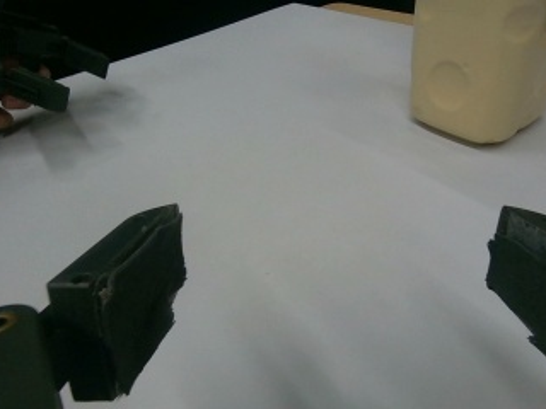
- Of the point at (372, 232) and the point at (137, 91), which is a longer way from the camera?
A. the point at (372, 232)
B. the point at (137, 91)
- B
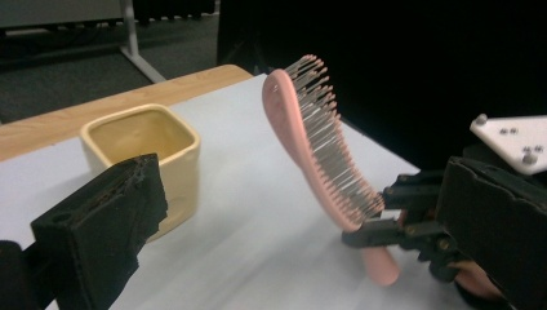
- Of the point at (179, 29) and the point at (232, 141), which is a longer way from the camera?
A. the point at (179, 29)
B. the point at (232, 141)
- A
